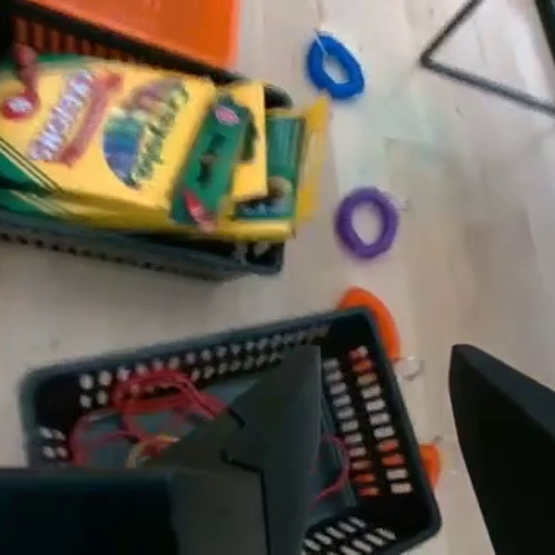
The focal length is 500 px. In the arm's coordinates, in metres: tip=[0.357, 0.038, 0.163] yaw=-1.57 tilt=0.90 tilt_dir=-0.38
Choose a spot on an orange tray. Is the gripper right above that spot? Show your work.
Orange tray: at (187, 25)
Where the gripper would land: (212, 450)
Error right in the image ≈ -0.052 m
Error up in the image ≈ 0.261 m
Image right, in the arm's axes = (cos(yaw), sin(yaw)) = (cos(-1.57), sin(-1.57)) = (0.001, -1.000)
Image up, in the arm's axes = (-sin(yaw), cos(yaw)) = (1.000, 0.001)
Move = error right × image right + error up × image up = -0.052 × (0.001, -1.000) + 0.261 × (1.000, 0.001) = (0.261, 0.052) m
Goal = tip + move = (0.357, 0.038) + (0.261, 0.052) = (0.618, 0.090) m
Length of the move = √(0.261² + 0.052²) = 0.266 m
Lined up (within 0.02 m)? 0.266 ≥ 0.02, so no
